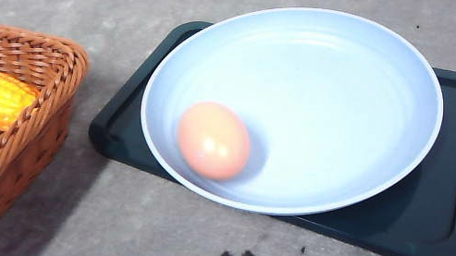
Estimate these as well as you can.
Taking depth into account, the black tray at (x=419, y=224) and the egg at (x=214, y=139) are 0.130 meters apart.
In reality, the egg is 0.044 meters wide.
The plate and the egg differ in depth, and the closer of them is the egg.
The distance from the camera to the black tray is 0.244 meters.
